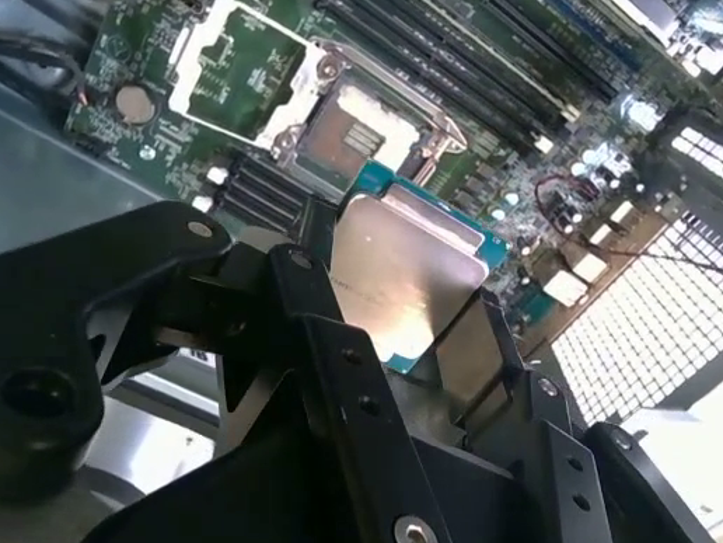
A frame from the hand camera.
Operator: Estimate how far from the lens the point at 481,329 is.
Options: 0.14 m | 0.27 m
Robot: 0.14 m
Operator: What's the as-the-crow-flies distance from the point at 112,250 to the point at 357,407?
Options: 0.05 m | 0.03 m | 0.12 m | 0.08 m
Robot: 0.05 m
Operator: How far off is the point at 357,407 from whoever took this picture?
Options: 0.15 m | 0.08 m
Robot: 0.08 m
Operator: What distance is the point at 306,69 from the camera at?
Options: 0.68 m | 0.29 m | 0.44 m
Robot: 0.29 m
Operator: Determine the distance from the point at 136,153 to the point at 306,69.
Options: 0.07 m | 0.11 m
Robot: 0.11 m
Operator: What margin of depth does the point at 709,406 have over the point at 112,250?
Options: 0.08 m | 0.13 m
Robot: 0.13 m
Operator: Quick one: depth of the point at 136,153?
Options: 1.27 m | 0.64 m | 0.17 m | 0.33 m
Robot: 0.33 m
